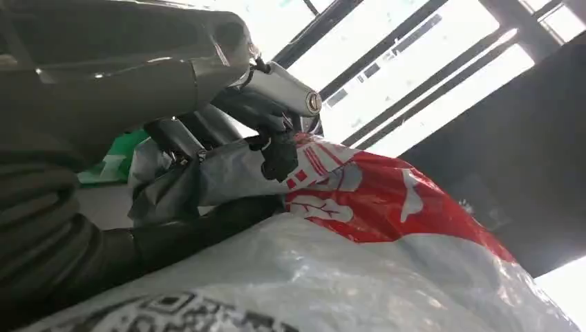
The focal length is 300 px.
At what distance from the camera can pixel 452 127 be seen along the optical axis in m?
0.290
